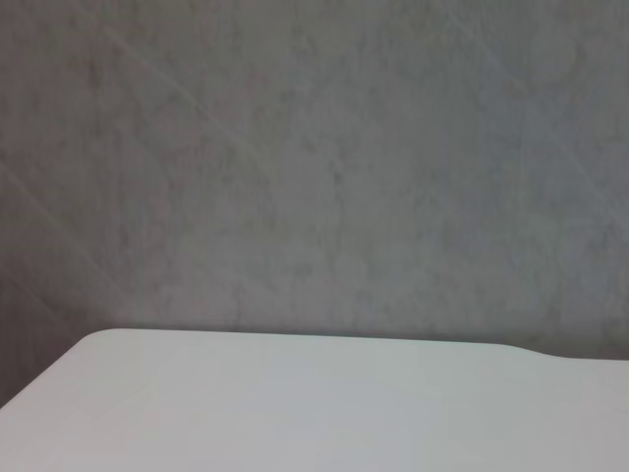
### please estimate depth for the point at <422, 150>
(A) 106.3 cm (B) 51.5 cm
(B)

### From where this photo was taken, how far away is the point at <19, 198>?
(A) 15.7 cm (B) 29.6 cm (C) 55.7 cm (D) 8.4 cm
(C)

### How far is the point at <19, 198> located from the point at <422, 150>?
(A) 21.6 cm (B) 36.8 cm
(B)

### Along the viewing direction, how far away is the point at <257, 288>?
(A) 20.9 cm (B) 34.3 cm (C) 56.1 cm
(C)

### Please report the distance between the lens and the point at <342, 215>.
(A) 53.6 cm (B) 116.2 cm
(A)

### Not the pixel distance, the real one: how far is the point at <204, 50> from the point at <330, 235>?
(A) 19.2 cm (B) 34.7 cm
(A)

